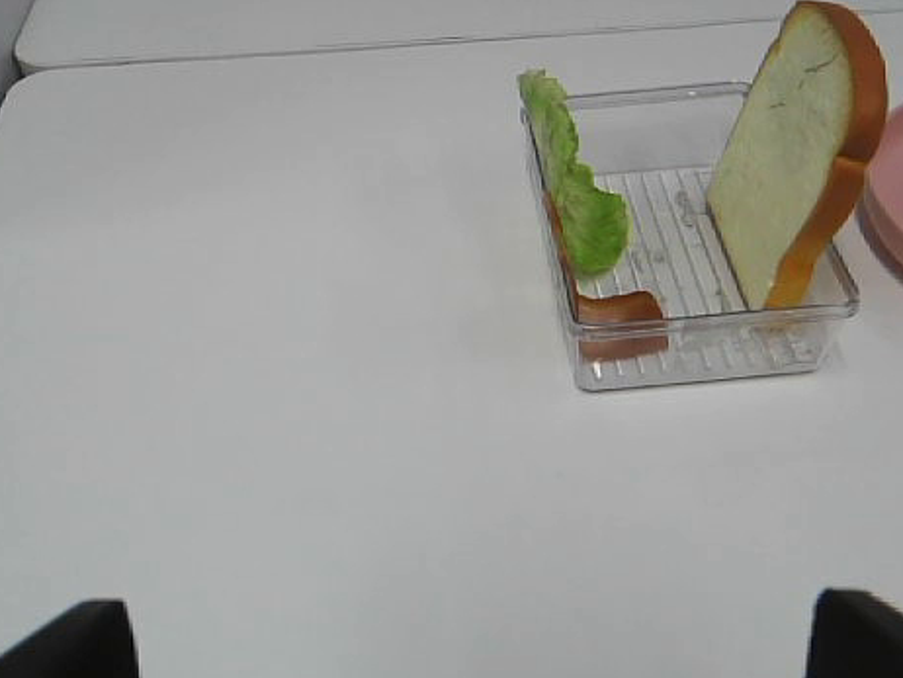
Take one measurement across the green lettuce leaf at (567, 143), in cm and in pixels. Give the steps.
True span ≈ 11.0 cm
Edge pixels: (544, 72), (609, 268)
Span in the image = √((609 - 544)² + (268 - 72)²) = 206 px
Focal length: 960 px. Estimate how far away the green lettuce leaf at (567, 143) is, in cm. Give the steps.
Distance = focal length · true span / span in the image = 960 · 11.0 / 206 = 51.3 cm
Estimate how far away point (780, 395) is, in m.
0.467
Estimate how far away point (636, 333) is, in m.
0.434
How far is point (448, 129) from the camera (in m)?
0.620
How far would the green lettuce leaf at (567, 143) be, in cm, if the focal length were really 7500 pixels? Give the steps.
Distance = focal length · true span / span in the image = 7500 · 11.0 / 206 = 400.5 cm
